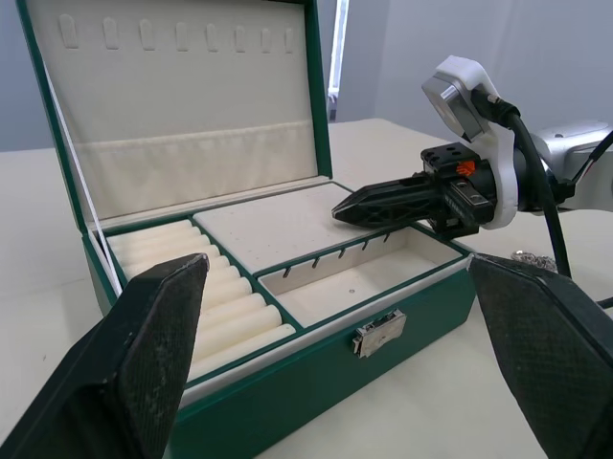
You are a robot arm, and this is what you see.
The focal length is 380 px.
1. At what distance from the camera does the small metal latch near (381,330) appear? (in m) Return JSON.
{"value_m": 0.199}
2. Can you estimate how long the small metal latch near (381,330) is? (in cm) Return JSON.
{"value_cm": 3.3}
